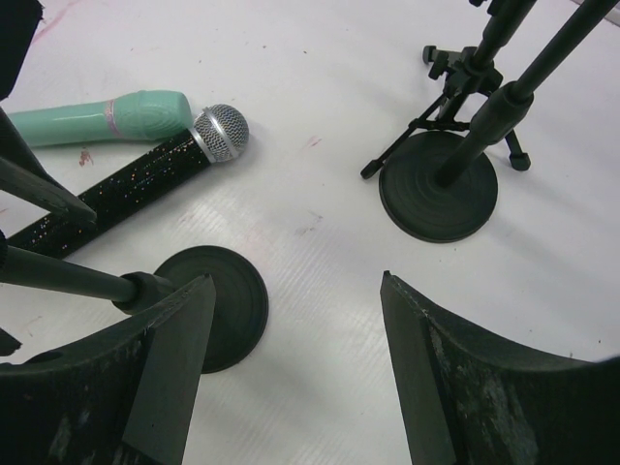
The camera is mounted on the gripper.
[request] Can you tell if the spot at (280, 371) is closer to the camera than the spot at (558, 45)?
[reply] nope
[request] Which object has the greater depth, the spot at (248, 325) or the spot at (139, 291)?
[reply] spot at (248, 325)
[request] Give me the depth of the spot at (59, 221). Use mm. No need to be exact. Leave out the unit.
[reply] 319
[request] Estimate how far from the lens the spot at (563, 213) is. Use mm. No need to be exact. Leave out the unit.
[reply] 359
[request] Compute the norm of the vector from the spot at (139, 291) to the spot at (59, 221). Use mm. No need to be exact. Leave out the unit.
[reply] 183
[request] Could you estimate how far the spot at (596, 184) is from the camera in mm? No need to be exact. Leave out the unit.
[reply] 366
